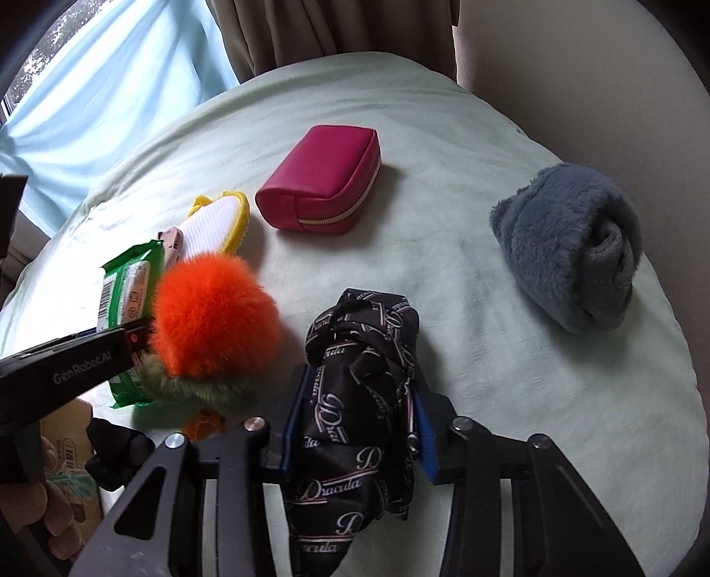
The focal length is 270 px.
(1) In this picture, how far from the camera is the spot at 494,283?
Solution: About 137 millimetres from the camera.
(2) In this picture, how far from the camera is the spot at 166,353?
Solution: About 99 millimetres from the camera.
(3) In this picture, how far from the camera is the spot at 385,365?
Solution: About 99 millimetres from the camera.
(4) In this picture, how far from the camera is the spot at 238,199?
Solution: About 196 millimetres from the camera.
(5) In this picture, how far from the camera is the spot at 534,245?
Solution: About 101 millimetres from the camera.
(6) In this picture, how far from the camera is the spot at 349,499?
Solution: About 68 millimetres from the camera.
